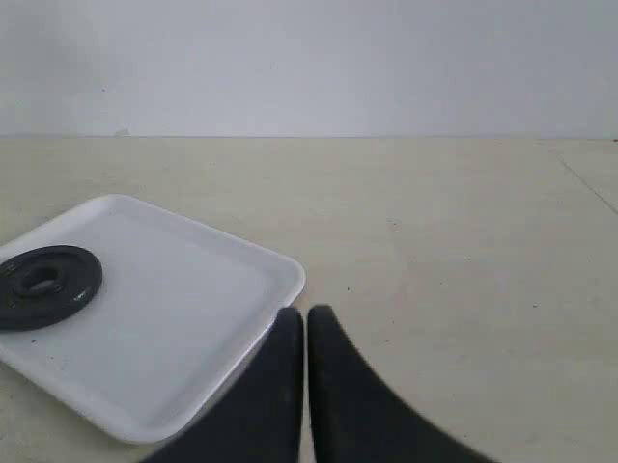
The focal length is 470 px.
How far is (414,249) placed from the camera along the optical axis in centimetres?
44.8

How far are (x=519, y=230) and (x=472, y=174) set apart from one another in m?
0.121

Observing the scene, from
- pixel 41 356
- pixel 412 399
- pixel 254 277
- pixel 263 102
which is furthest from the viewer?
pixel 263 102

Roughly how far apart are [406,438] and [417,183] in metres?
0.511

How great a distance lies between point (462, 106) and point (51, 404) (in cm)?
57.2

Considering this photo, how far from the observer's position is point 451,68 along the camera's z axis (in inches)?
24.29

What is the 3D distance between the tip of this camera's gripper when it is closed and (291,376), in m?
0.036

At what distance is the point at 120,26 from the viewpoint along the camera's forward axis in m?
0.580

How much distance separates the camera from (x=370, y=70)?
0.618m

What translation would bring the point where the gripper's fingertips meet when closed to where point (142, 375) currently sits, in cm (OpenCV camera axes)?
(-11.1, 7.9, 20.4)

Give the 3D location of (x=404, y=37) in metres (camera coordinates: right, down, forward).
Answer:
(0.119, -0.216, 0.592)

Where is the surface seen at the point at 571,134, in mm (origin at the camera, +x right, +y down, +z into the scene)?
(372, -109, 678)

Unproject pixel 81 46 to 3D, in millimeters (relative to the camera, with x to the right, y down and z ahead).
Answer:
(-279, -204, 594)

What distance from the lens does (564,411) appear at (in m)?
0.304

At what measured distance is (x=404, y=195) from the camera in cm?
53.4

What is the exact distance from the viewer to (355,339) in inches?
13.89

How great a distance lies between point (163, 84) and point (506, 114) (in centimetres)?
46.3

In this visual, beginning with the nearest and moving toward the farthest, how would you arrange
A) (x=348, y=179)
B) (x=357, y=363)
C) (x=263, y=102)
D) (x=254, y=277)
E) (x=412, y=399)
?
(x=357, y=363)
(x=412, y=399)
(x=254, y=277)
(x=348, y=179)
(x=263, y=102)

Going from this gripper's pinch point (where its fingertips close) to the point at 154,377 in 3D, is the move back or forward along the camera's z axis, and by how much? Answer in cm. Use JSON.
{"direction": "forward", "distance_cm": 20.2}

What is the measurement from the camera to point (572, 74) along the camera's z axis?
62.5 cm

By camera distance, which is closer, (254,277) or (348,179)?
(254,277)

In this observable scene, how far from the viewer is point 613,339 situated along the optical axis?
356 millimetres

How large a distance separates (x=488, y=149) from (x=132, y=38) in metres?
0.477

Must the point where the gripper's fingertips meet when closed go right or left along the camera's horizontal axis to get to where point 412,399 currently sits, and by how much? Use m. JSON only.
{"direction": "right", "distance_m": 0.069}

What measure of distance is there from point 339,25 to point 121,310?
41.2 cm

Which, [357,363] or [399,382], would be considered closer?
[357,363]

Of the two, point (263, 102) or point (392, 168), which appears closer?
point (392, 168)
